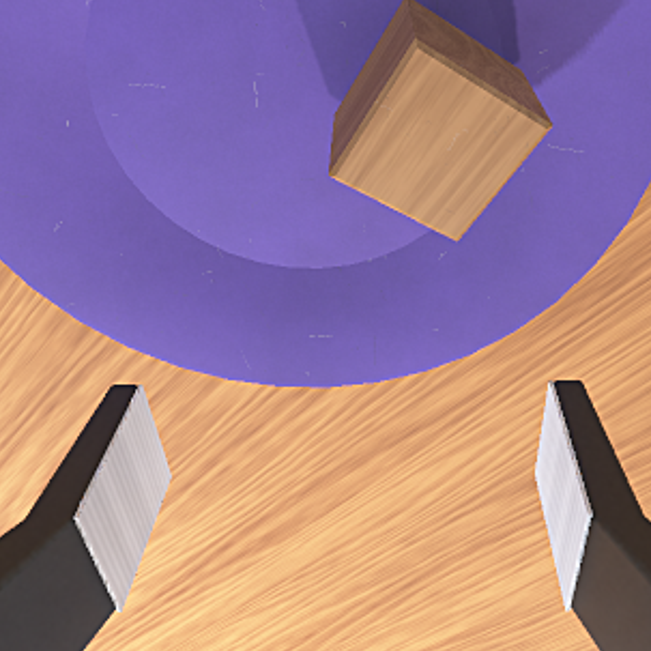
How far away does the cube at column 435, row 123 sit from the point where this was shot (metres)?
0.141
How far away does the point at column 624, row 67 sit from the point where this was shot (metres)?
0.158
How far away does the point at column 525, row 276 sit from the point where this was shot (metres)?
0.209
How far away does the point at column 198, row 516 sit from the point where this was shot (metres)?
0.345
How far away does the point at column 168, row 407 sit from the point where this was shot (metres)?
0.287
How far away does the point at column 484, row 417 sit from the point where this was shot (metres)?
0.284
